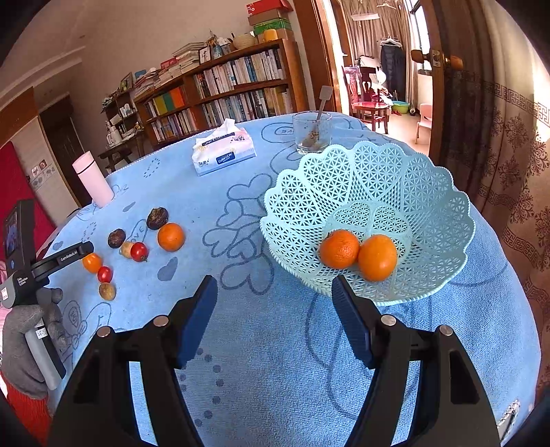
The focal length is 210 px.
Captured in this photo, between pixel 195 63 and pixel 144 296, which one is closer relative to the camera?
pixel 144 296

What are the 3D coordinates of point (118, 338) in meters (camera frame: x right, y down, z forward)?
(-0.063, 0.046, 0.060)

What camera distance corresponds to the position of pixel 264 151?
16.86 inches

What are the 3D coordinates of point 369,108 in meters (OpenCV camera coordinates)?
(1.233, -1.491, 2.200)

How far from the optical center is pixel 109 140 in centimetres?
194.8

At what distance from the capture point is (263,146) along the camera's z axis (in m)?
0.45

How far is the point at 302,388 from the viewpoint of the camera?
0.12 m

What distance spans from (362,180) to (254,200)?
0.15m

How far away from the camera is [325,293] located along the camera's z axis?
0.431 ft

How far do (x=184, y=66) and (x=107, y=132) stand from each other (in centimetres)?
190.2

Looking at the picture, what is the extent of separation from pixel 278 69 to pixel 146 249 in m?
1.26

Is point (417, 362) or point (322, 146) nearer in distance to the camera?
point (417, 362)

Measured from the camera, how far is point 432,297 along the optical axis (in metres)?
0.14

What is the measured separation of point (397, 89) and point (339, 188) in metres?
4.61

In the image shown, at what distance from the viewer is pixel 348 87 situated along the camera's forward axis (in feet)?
7.03

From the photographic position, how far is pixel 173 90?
141.6 centimetres

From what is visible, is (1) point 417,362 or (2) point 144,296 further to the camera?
(2) point 144,296

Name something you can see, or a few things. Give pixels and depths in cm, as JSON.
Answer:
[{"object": "spoon", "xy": [312, 132], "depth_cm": 34.3}, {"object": "mint lattice basket", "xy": [430, 206], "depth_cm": 19.1}]
